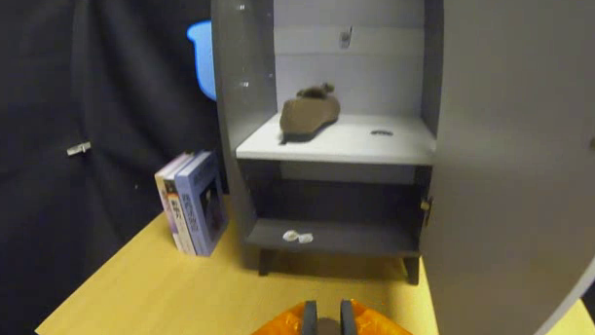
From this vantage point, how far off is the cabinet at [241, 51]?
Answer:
52.5 cm
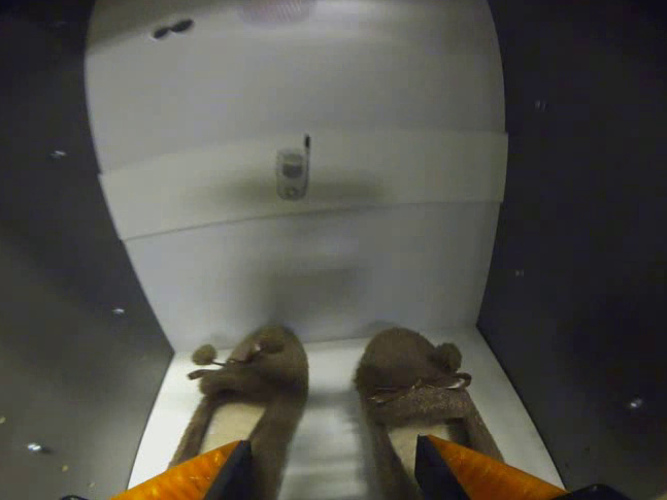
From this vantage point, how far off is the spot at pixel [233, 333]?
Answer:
34.3 cm
